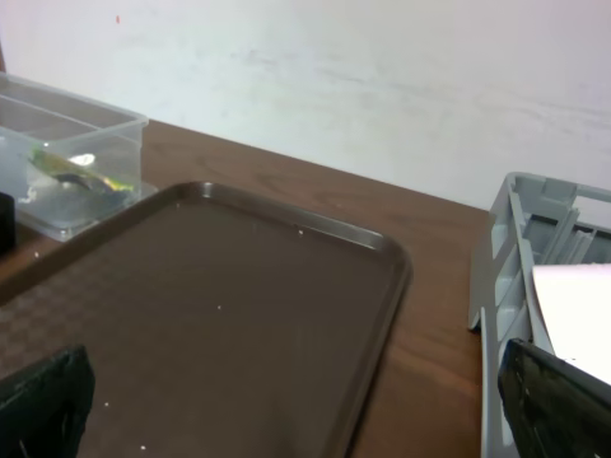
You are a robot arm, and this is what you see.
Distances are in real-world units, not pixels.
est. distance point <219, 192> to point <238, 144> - 8.1 inches
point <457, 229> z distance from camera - 20.8 inches
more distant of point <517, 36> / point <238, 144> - point <238, 144>
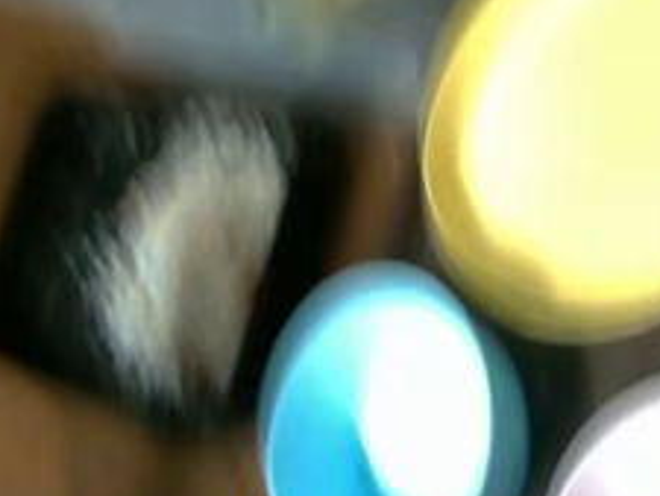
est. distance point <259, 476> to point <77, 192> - 10.7 inches
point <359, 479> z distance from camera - 17.0 inches
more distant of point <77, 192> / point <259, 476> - point <77, 192>
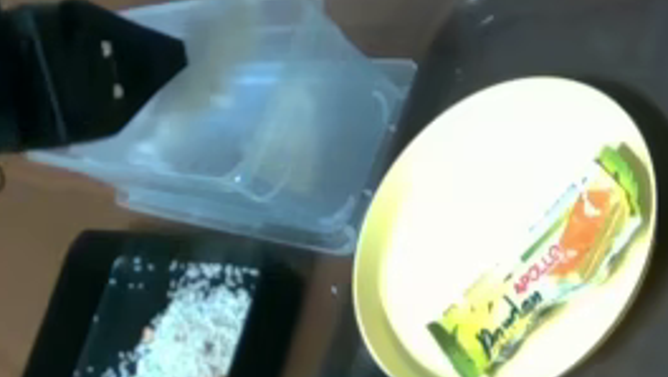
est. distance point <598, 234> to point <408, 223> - 5.2 inches
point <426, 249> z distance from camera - 18.9 inches
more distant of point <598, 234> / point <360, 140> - point <360, 140>
